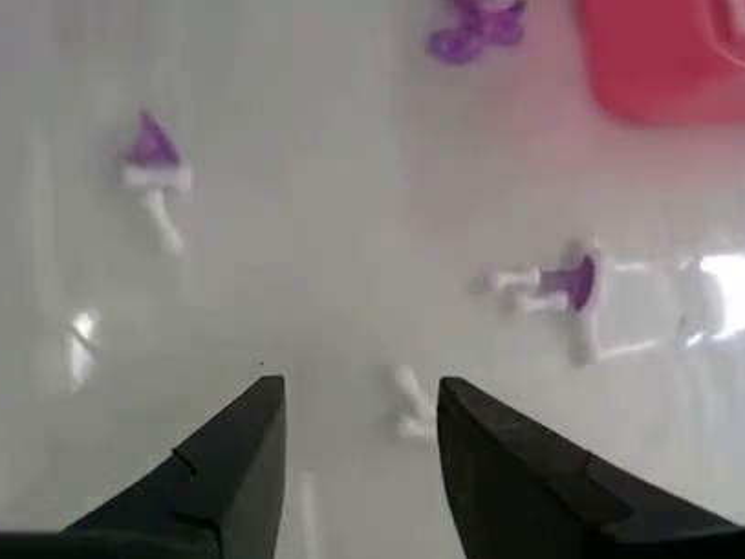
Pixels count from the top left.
moving the gripper 300 mm forward: do the fingertips end up past the pink bin at x=681, y=72?
yes
Answer right or left: which side of the pink bin at x=681, y=72 is the gripper on in the image?
left
In this image, which way should the gripper move vertically to get farther from the pink bin at x=681, y=72? Answer up or down.
down
